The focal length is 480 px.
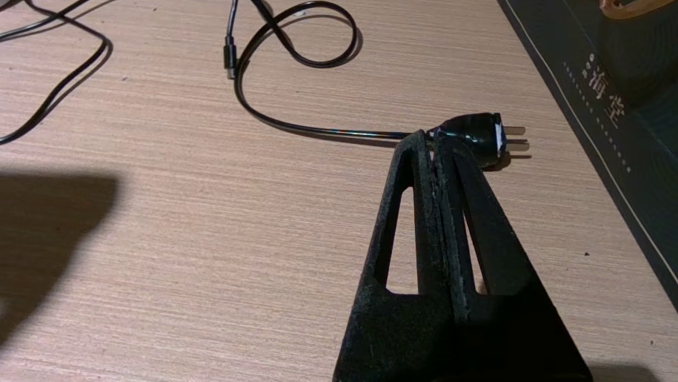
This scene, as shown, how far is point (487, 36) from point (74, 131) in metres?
0.288

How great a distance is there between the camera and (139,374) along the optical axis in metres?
0.221

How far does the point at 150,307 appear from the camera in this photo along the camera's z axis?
9.42 inches

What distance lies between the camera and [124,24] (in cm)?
37.7

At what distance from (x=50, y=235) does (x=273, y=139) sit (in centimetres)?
12.7

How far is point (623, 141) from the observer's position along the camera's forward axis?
237 mm

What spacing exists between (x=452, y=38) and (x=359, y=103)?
0.098 metres

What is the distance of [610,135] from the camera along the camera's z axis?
248 mm

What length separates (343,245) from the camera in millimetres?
251

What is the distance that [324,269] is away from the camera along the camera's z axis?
0.797 feet

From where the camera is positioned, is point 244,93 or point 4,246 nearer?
point 4,246

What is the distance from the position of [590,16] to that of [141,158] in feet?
0.894

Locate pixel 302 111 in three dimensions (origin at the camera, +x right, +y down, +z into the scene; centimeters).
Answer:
(-2.3, -5.1, 31.0)

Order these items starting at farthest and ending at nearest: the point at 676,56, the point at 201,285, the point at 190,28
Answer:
1. the point at 190,28
2. the point at 201,285
3. the point at 676,56

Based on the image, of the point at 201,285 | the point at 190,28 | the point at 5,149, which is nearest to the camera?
the point at 201,285

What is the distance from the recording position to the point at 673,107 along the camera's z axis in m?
0.198

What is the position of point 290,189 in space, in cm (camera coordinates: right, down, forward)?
(-2.6, -0.1, 27.4)

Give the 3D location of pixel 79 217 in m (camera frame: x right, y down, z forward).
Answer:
(-0.138, 0.014, 0.273)

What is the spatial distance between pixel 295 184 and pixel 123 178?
0.325ft

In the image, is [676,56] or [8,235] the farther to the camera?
[8,235]

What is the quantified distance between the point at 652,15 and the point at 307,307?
21.1 centimetres

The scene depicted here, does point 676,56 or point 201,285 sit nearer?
point 676,56

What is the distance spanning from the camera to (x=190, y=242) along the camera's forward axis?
25.9 cm
